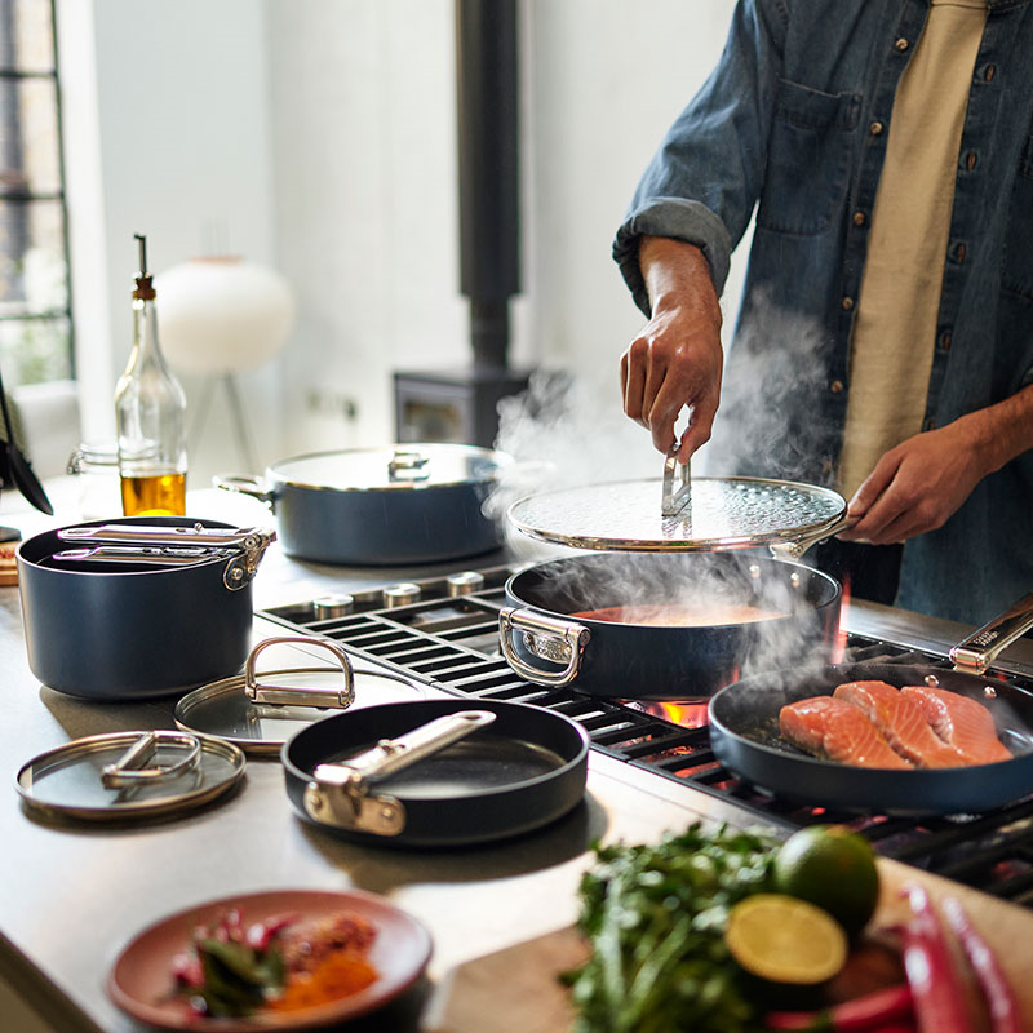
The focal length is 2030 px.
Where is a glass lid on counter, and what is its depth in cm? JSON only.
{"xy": [286, 697], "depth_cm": 161.7}
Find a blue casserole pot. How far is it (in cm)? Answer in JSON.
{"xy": [382, 504], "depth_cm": 206.1}
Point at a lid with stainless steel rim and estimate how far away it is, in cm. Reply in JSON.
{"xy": [682, 513], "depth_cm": 172.7}
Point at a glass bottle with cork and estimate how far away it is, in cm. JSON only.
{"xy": [149, 415], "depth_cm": 216.7}
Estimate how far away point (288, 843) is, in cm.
141.2
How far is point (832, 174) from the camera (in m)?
2.086
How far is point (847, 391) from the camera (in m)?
2.114
